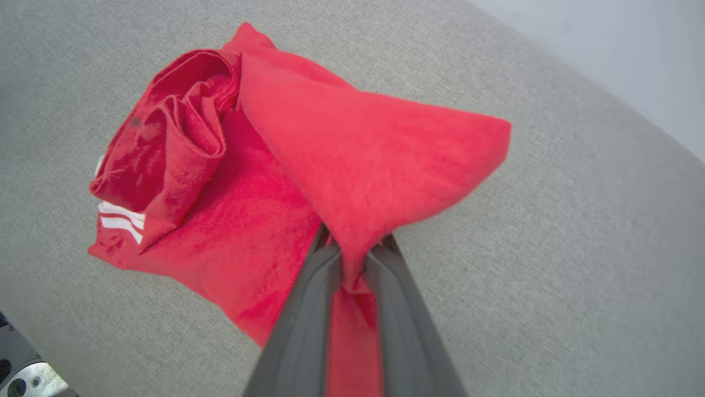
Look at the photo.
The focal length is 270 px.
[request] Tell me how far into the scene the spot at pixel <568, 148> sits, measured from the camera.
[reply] 240 mm.
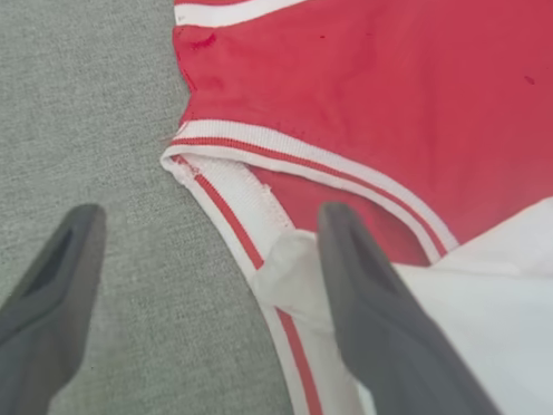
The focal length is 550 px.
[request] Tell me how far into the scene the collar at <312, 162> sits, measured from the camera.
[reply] 204 mm.
